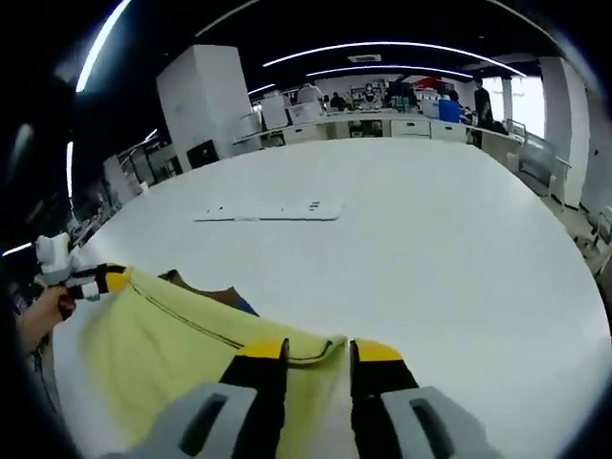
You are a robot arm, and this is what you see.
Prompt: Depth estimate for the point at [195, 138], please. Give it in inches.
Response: 82.7in.

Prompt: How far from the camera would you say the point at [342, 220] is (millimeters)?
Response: 254mm.

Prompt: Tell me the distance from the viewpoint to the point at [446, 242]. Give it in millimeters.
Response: 188mm.

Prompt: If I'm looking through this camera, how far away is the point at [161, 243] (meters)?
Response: 0.316m.

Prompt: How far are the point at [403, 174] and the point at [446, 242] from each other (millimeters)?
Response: 206mm.

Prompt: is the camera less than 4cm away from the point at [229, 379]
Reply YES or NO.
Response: NO.

